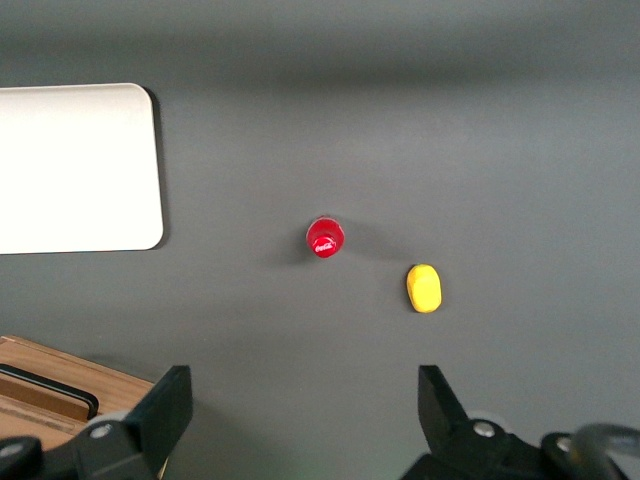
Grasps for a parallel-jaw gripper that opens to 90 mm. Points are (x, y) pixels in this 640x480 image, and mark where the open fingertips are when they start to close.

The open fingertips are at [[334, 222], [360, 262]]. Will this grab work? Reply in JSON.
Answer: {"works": false, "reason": "slips"}

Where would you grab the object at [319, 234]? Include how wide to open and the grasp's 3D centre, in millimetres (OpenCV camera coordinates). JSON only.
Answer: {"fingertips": [[305, 265], [347, 217]], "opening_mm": 80, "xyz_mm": [2, 1, 485]}

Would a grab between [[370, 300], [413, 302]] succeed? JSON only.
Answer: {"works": false, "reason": "finger_hits_object"}

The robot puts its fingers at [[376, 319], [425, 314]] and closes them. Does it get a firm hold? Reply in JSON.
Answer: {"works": false, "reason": "slips"}

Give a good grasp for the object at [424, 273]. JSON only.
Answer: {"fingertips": [[400, 288], [442, 284]]}

